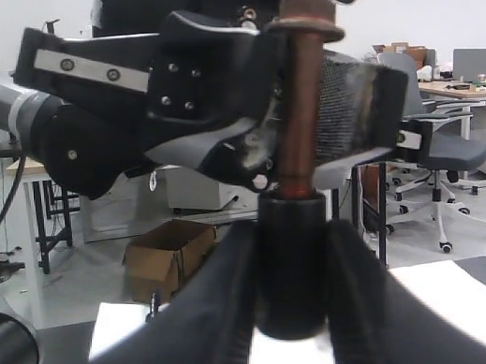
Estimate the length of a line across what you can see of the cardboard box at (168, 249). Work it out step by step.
Actual size ≈ 42.8 cm
Edges: (131, 290), (194, 222)
Size in the image = √((194 - 131)² + (290 - 222)²) = 93 px
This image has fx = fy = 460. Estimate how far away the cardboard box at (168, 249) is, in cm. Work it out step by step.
Distance from the camera = focal length × actual size / size in the image = 460 × 42.8 / 93 = 211.7 cm
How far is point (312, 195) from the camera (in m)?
0.113
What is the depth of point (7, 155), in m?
2.400
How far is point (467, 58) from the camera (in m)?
3.722
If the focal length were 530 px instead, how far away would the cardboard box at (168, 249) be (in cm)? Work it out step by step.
Distance from the camera = focal length × actual size / size in the image = 530 × 42.8 / 93 = 243.9 cm
